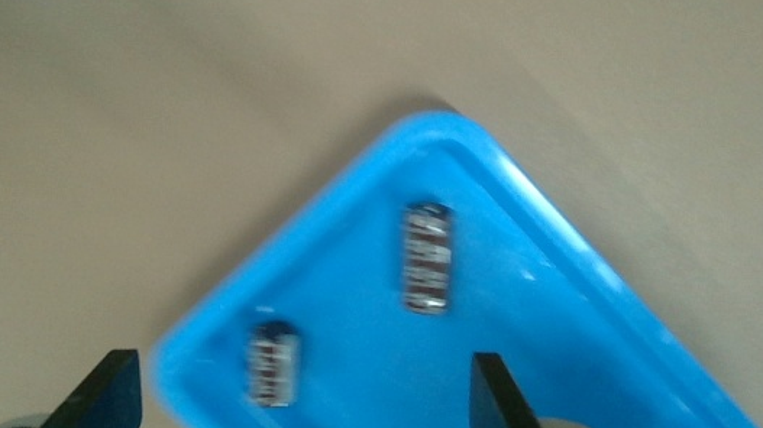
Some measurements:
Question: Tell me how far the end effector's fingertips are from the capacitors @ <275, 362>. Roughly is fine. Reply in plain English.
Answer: About 19 cm.

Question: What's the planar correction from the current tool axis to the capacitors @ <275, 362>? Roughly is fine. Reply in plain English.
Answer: Go 3 cm to the left and 7 cm down.

